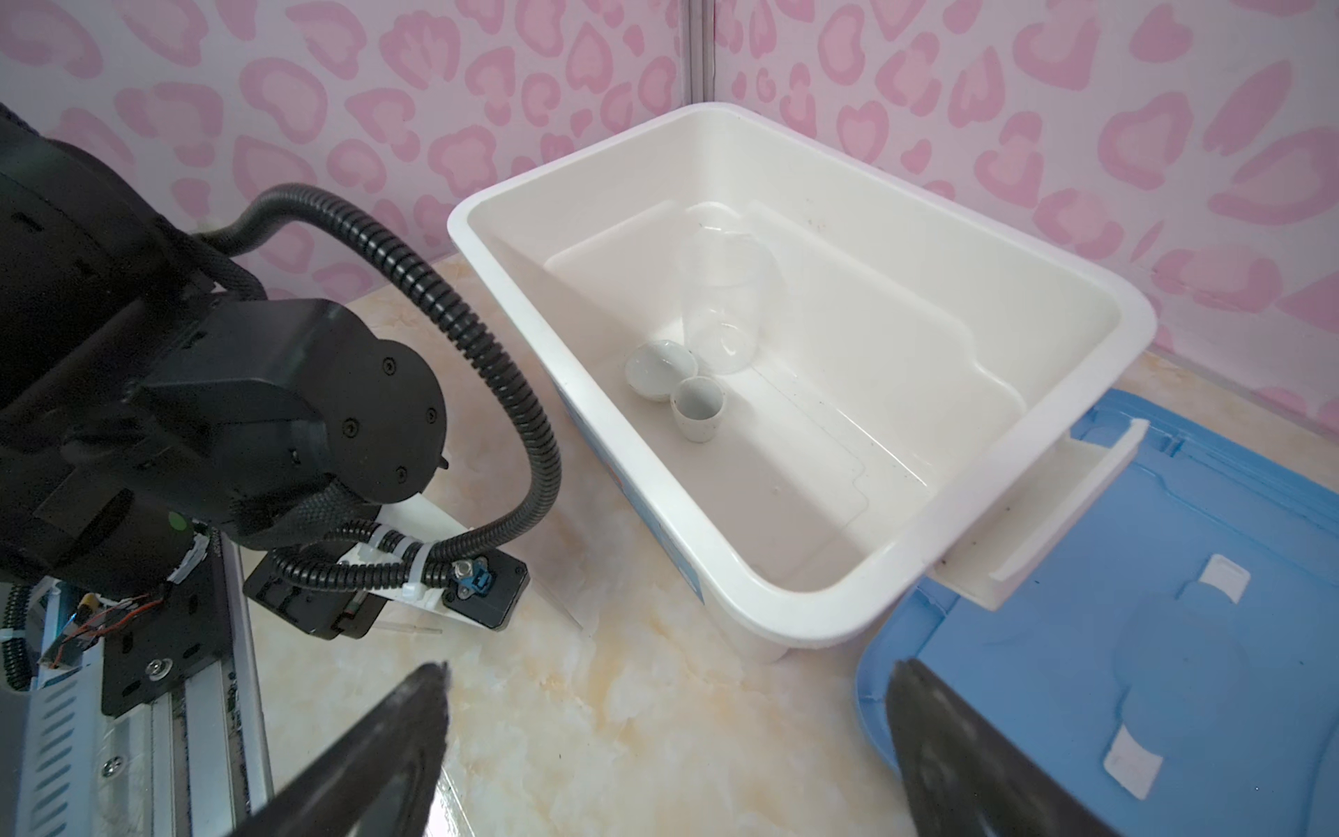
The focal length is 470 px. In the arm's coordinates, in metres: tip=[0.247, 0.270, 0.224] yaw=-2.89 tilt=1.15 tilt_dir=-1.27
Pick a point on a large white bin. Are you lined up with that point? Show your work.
Large white bin: pixel (796, 616)
Going straight down, the gripper lands at: (697, 774)
Offset right in the picture ~ 0.038 m
Offset up in the picture ~ 0.025 m
Picture right, in the arm's axes = (cos(yaw), sin(yaw)) = (cos(-2.89), sin(-2.89)) = (-0.969, -0.249)
Picture up, in the arm's axes = (-sin(yaw), cos(yaw)) = (0.249, -0.969)
Move = offset right * picture right + offset up * picture up = 0.038 * (-0.969, -0.249) + 0.025 * (0.249, -0.969) = (-0.031, -0.034) m
Goal = tip + move = (0.247, 0.270) + (-0.031, -0.034) = (0.216, 0.236) m
Distance to move = sqrt((-0.031)**2 + (-0.034)**2) = 0.046 m
Lined up (within 0.02 m)? 0.046 >= 0.02, so no
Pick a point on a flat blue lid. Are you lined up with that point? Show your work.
Flat blue lid: pixel (1195, 652)
Going straight down, the gripper lands at: (697, 774)
Offset right in the picture ~ 0.293 m
Offset up in the picture ~ 0.050 m
Picture right, in the arm's axes = (cos(yaw), sin(yaw)) = (cos(-2.89), sin(-2.89)) = (-0.969, -0.249)
Picture up, in the arm's axes = (-sin(yaw), cos(yaw)) = (0.249, -0.969)
Move = offset right * picture right + offset up * picture up = 0.293 * (-0.969, -0.249) + 0.050 * (0.249, -0.969) = (-0.271, -0.121) m
Goal = tip + move = (0.247, 0.270) + (-0.271, -0.121) = (-0.024, 0.149) m
Distance to move = sqrt((-0.271)**2 + (-0.121)**2) = 0.297 m
Lined up (within 0.02 m)? 0.297 >= 0.02, so no
